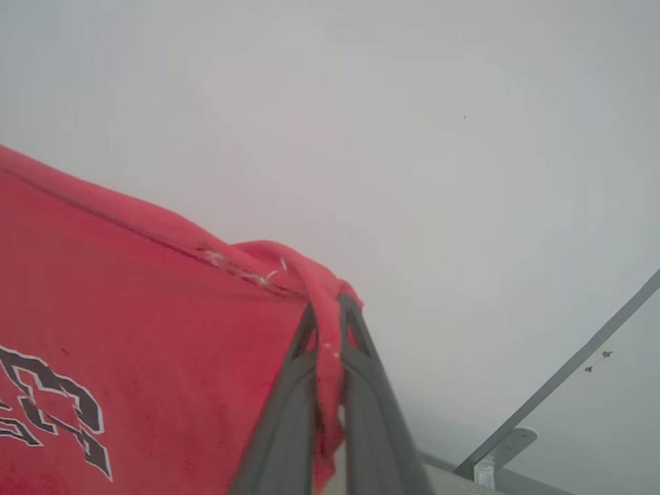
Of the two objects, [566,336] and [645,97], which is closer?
[645,97]

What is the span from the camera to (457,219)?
0.363 meters

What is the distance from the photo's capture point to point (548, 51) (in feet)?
1.022

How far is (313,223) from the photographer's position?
40.3 centimetres

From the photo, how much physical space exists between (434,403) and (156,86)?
59.5 cm

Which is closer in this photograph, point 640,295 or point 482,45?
point 482,45

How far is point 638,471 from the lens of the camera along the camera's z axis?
0.590 metres

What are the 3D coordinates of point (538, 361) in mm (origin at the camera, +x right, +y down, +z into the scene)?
(274, 150, 441)

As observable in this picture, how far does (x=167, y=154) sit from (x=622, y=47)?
1.583 feet

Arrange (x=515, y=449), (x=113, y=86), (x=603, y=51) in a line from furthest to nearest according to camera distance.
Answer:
(x=515, y=449), (x=113, y=86), (x=603, y=51)

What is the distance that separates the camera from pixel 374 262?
41.5 centimetres

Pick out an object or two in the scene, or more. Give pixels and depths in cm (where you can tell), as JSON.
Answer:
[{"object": "lettered cloth", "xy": [56, 330]}, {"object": "small bracket", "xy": [498, 454], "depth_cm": 62.1}, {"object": "red hem", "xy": [298, 269]}, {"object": "pale wall", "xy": [434, 137], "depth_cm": 36.0}]

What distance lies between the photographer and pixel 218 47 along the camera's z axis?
36.5 centimetres

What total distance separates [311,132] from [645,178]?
346 mm

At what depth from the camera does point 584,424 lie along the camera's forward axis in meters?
0.560

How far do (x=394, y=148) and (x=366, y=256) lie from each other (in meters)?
0.128

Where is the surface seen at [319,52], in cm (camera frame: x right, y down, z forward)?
(-1.0, -20.3, 35.0)

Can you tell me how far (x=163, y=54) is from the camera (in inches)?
14.80
